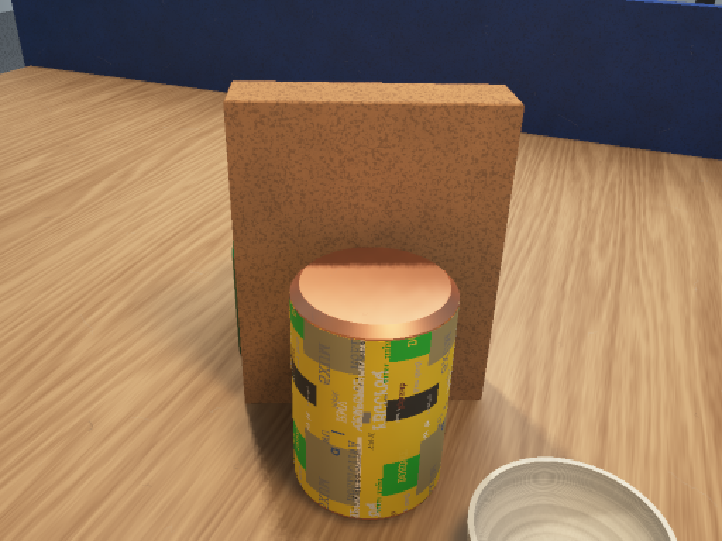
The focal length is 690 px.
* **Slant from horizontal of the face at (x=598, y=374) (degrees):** 0
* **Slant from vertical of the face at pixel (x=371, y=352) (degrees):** 0
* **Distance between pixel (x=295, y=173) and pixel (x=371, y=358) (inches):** 4.0
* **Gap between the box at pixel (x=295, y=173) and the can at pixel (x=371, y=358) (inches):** 0.5
